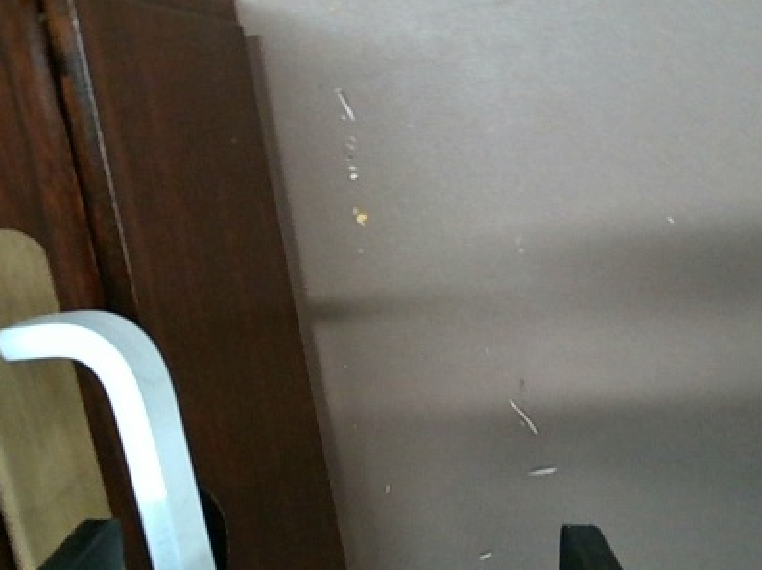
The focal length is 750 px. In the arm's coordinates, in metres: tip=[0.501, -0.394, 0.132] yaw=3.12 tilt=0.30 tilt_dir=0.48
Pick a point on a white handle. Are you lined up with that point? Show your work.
White handle: pixel (104, 342)
Spot straight below the gripper: (458, 333)
Offset right in the picture ≈ -0.042 m
Offset up in the picture ≈ 0.050 m
Picture right, in the arm's axes = (cos(yaw), sin(yaw)) = (cos(3.12), sin(3.12)) = (-1.000, 0.022)
Picture up, in the arm's axes = (-sin(yaw), cos(yaw)) = (-0.022, -1.000)
Move = offset right × picture right + offset up × picture up = -0.042 × (-1.000, 0.022) + 0.050 × (-0.022, -1.000) = (0.041, -0.051) m
New position = tip + move = (0.501, -0.394) + (0.041, -0.051) = (0.542, -0.445) m
Distance to move = √(0.041² + (-0.051)²) = 0.065 m
Lined up (within 0.02 m)? 0.065 ≥ 0.02, so no
